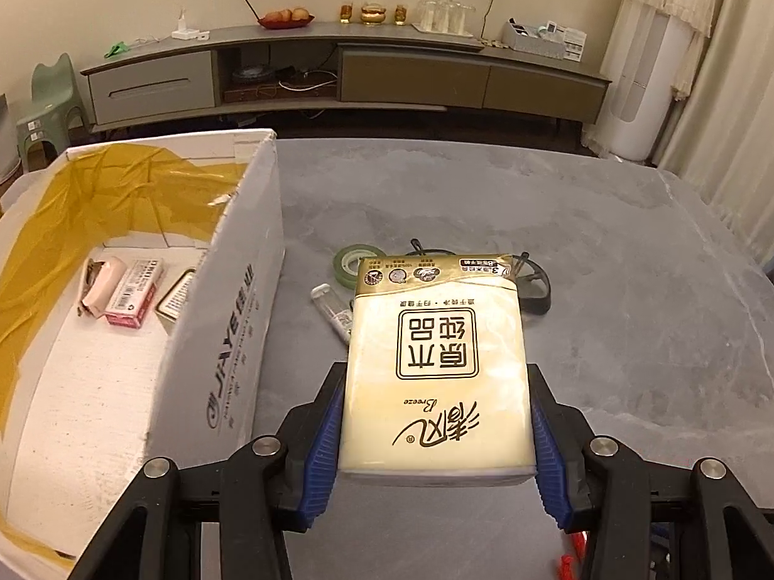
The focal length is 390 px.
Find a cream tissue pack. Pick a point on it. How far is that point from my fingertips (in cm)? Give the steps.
Where the fingertips would meet: pixel (433, 372), depth ≈ 13.1 cm
Cream tissue pack: pixel (436, 391), depth ≈ 10.0 cm
Ahead = object depth - fingertip depth = 10.0 - 13.1 = -3.1 cm
Right of the fingertips ≈ 0.1 cm
Down from the fingertips ≈ -0.3 cm
Distance = √(ahead² + right² + down²) = √((-3.1)² + 0.1² + (-0.3)²) = 3.1 cm
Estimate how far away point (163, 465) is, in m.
0.062
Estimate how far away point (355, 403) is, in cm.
9.9
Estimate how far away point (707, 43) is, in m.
1.253
